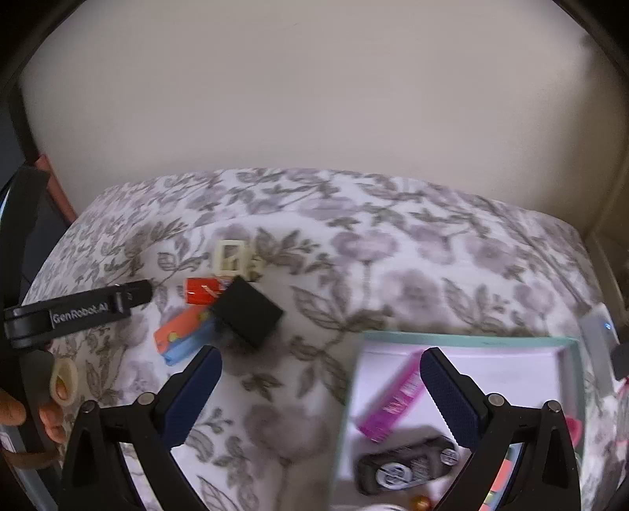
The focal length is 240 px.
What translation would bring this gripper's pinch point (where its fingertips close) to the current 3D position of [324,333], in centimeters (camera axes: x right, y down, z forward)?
(0.3, 1.1, 7.0)

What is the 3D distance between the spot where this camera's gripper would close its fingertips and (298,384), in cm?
6.8

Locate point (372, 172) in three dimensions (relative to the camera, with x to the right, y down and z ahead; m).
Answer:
(0.084, -0.165, 0.352)

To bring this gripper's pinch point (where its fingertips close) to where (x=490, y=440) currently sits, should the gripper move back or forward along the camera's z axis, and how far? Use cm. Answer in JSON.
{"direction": "back", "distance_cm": 8.6}

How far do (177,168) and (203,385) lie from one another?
21.57 inches

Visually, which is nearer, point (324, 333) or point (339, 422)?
point (339, 422)

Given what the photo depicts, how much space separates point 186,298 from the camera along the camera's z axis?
18.4 centimetres

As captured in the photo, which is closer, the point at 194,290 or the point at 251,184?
the point at 194,290

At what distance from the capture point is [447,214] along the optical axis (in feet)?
0.896

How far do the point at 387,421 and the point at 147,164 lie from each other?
2.306 ft

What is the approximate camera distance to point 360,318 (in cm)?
20.4

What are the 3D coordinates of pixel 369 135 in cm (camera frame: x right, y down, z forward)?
(7.6, -21.1, 31.1)

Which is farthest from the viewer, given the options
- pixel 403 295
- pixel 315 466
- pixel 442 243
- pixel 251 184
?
pixel 251 184

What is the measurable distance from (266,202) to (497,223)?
12.71 inches

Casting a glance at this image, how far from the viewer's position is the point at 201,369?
0.272ft

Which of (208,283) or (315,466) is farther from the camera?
(208,283)

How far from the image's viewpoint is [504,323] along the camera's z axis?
0.180 meters

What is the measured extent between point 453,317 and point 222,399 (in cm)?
21.1

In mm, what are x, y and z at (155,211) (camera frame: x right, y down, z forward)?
(-298, -119, 358)

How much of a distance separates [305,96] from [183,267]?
0.297m

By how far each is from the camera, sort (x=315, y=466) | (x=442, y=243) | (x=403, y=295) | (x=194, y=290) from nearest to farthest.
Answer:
(x=315, y=466) < (x=194, y=290) < (x=403, y=295) < (x=442, y=243)

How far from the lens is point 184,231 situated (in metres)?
0.300

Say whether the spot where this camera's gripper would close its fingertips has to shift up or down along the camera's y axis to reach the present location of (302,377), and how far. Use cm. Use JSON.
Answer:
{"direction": "down", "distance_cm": 4.2}

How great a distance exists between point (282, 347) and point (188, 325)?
8.8cm

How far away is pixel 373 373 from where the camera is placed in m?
0.172

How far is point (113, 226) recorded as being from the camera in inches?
14.27

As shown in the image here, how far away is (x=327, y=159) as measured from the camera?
35.8 centimetres
